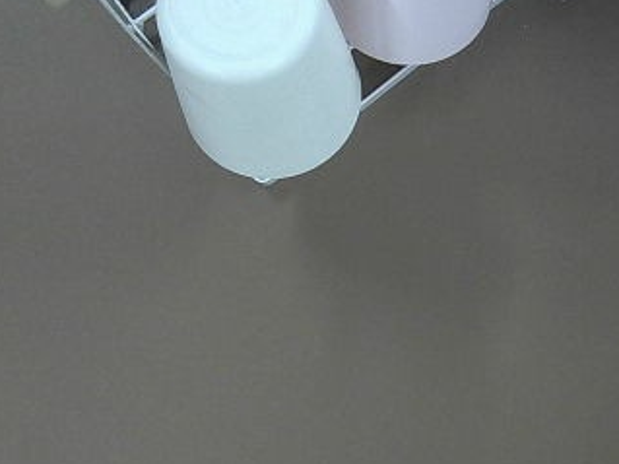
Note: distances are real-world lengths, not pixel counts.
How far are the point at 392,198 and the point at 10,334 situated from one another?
0.207m

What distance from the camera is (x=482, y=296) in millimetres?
456

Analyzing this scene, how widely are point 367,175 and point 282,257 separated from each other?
6.1cm

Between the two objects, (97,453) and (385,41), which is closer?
(385,41)

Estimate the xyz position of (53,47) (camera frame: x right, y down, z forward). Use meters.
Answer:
(-0.130, -0.094, 0.482)

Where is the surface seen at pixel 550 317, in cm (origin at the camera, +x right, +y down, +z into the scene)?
(12.3, 4.4, 45.3)

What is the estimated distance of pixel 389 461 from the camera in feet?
1.492

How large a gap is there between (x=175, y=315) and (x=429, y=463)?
0.150m

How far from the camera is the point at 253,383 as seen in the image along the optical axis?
1.518 ft

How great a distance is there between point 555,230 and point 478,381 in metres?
0.087

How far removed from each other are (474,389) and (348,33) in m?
0.193

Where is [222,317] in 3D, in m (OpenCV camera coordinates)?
(-0.044, 0.044, 0.466)

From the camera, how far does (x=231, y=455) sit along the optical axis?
46.1 cm

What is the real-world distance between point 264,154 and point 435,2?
8.5cm

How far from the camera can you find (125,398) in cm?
46.7

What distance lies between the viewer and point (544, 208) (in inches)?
17.98

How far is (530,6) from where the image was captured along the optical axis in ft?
1.522

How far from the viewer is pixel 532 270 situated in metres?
0.455

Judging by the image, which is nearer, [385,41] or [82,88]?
[385,41]

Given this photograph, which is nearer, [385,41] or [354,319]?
[385,41]

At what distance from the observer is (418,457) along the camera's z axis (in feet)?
1.488
